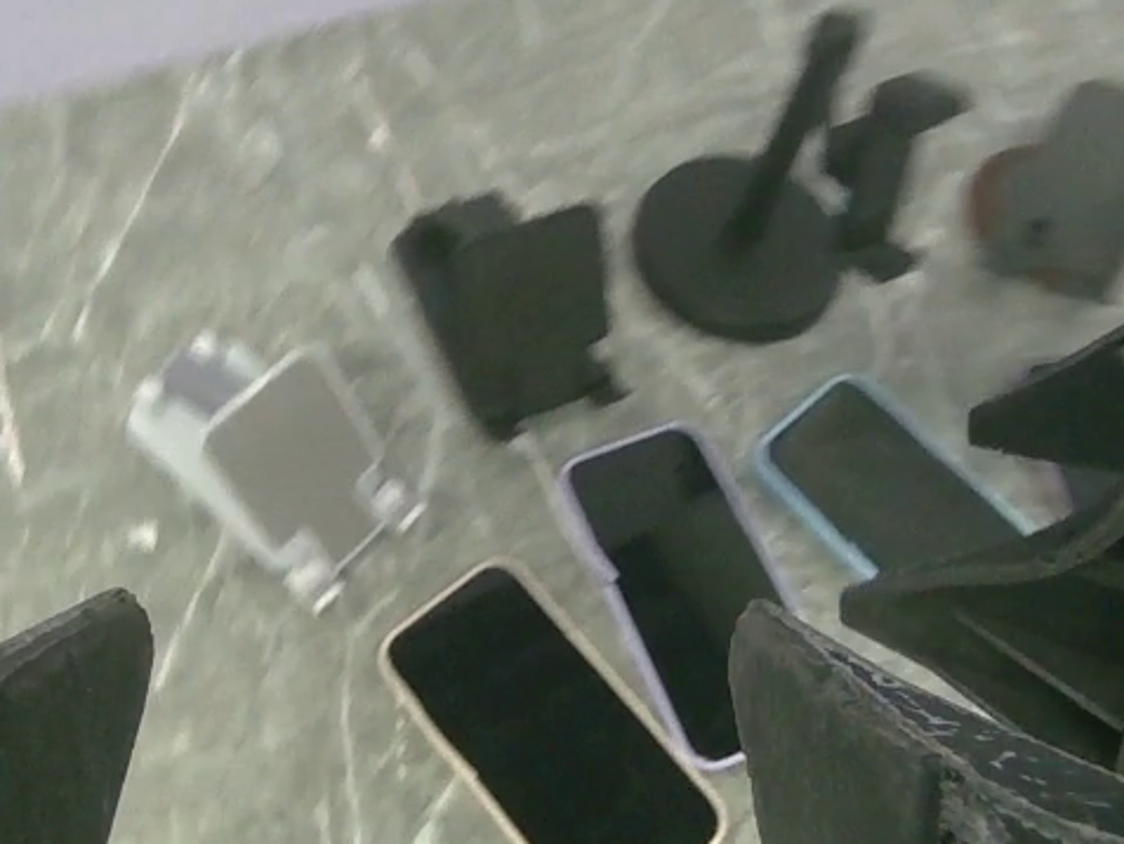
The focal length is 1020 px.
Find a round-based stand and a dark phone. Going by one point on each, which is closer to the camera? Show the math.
Round-based stand: at (748, 291), depth ≈ 50.9 cm
Dark phone: at (609, 814), depth ≈ 40.9 cm
Depths: 40.9 < 50.9
Closer to the camera: dark phone
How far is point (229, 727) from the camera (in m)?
0.424
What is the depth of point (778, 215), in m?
0.527
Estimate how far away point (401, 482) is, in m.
0.472
